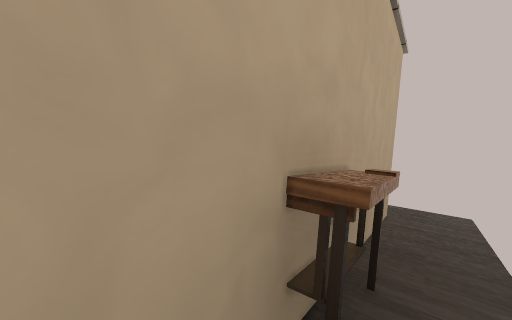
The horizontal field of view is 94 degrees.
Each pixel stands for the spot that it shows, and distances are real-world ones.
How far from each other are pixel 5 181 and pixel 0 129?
0.076 meters

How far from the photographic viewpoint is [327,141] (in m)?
1.414

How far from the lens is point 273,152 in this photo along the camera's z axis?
0.944m

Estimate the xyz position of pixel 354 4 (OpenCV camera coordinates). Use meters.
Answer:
(0.658, -1.038, 1.595)

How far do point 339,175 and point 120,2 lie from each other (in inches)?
44.99

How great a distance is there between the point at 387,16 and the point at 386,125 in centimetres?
124.1

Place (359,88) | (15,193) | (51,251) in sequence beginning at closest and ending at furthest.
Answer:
(15,193), (51,251), (359,88)

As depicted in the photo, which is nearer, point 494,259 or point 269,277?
point 269,277

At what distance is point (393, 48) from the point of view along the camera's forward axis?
2.989 m

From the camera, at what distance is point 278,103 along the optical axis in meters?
0.942

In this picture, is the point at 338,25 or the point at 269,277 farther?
the point at 338,25

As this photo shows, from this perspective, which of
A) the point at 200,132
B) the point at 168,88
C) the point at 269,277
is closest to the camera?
the point at 168,88

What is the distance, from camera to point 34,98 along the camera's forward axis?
37.1 cm

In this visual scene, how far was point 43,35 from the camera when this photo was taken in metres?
0.373

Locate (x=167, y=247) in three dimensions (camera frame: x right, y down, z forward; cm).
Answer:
(-21.8, 21.6, 58.9)

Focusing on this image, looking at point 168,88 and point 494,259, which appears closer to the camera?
point 168,88

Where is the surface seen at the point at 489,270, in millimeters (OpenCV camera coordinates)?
(2075, 982, 2122)

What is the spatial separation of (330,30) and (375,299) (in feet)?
5.532

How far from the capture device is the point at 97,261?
1.523ft

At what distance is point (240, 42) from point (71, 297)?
740mm

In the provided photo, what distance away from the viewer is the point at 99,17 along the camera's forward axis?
16.98 inches

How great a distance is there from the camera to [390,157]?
3635 mm

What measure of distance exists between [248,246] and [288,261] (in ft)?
1.212
